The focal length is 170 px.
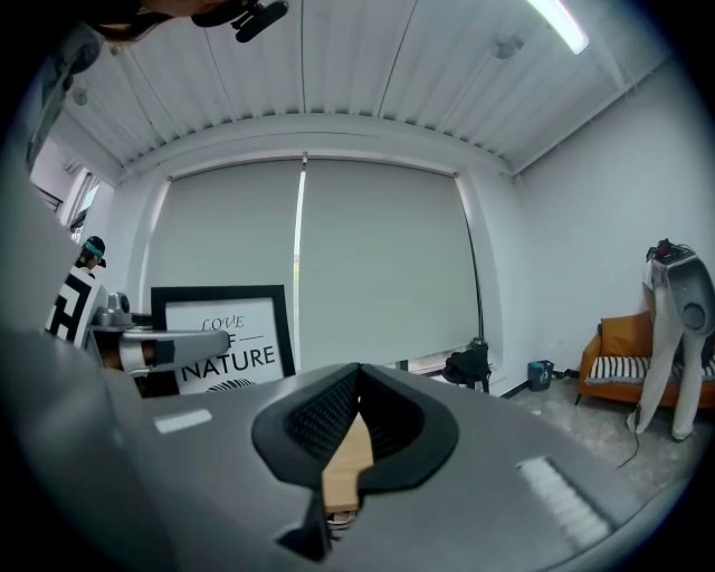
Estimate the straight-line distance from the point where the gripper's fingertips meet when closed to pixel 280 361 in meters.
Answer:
0.13

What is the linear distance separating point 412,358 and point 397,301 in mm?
519

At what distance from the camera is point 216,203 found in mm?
1259

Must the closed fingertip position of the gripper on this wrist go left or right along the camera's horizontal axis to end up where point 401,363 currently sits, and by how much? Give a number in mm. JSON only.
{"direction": "right", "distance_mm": 369}

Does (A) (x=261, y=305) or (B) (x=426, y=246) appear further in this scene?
(B) (x=426, y=246)

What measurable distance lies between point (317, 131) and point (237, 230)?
3.967 feet

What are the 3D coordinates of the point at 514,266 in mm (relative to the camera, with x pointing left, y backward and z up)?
(-1673, -1441, 181)

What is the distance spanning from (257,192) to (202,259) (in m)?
0.80

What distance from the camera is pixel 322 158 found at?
1474 millimetres

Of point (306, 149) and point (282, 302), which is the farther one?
point (306, 149)

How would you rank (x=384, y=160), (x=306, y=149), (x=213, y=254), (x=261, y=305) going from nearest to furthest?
(x=261, y=305) < (x=213, y=254) < (x=306, y=149) < (x=384, y=160)

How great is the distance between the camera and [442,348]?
1.42 meters

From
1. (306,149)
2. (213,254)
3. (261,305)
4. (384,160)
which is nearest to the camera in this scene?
(261,305)

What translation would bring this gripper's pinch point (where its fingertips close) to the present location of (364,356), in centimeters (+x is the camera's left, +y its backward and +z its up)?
(-4.9, -118.0, -53.9)

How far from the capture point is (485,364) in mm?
1147

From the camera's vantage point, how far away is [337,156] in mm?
1496

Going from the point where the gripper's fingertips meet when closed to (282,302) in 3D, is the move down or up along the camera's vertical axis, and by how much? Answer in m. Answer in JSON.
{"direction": "up", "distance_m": 0.029}

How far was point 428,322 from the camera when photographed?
4.679ft

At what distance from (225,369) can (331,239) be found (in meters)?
1.32

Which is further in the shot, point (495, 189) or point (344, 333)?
point (495, 189)

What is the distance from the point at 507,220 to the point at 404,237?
4.471 ft

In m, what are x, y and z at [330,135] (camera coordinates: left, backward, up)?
(0.286, -1.324, 1.438)

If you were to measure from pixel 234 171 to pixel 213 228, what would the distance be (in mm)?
671

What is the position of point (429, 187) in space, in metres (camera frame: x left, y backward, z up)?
(-0.781, -1.657, 1.073)

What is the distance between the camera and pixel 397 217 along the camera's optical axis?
151.7 cm

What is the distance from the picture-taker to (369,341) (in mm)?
1311

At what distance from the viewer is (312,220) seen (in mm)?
1370
